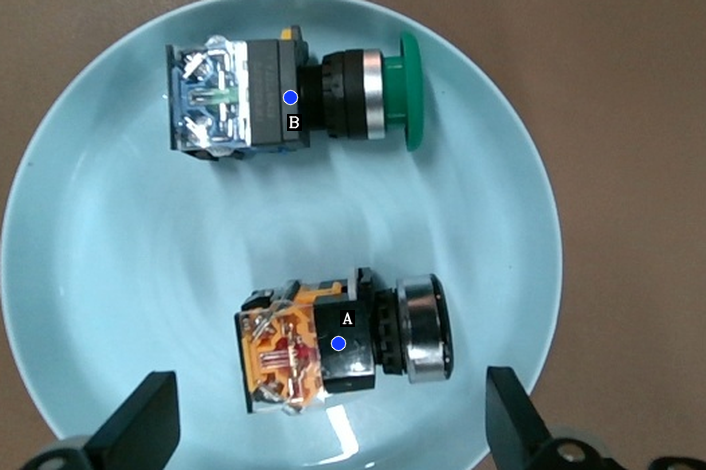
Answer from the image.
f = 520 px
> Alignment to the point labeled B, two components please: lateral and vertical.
0.013 m left, then 0.088 m up.
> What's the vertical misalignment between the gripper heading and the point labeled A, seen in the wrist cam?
0.014 m up.
